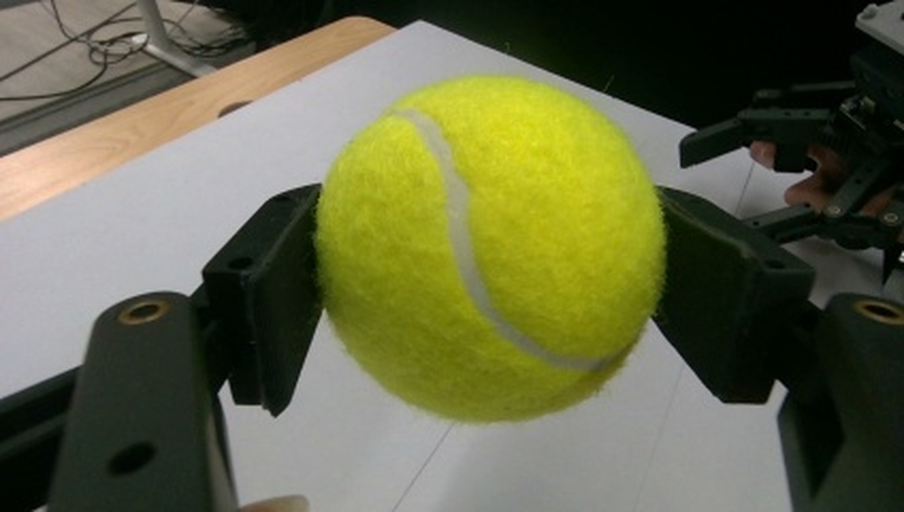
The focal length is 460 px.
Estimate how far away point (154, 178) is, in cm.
32.9
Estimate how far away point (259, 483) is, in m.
0.204
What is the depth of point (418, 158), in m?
0.062
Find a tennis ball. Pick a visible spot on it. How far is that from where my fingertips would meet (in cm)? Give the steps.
Where the fingertips would meet: at (472, 236), depth ≈ 10.8 cm
Tennis ball: at (491, 237), depth ≈ 5.9 cm
Forward = object depth - fingertip depth = 5.9 - 10.8 = -4.9 cm
Right of the fingertips ≈ 0.0 cm
Down from the fingertips ≈ 0.2 cm
Straight-line distance = √(forward² + right² + down²) = √((-4.9)² + 0.0² + 0.2²) = 4.9 cm
